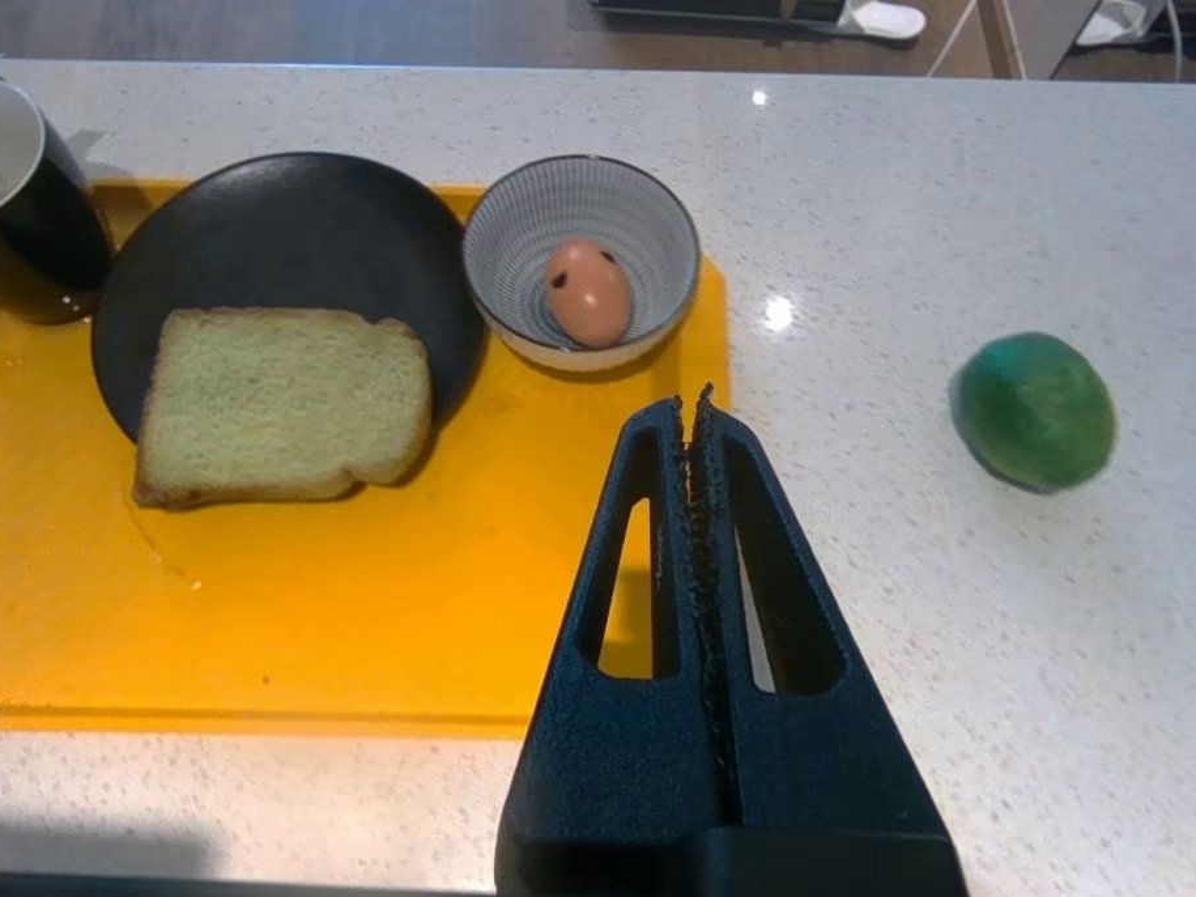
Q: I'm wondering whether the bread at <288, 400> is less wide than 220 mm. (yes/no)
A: yes
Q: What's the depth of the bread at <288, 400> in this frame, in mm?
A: approximately 407 mm
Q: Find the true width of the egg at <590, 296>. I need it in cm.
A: approximately 4.2 cm
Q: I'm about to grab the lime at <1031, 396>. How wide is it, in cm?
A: approximately 8.0 cm
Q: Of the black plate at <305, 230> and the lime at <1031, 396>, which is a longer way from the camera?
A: the black plate
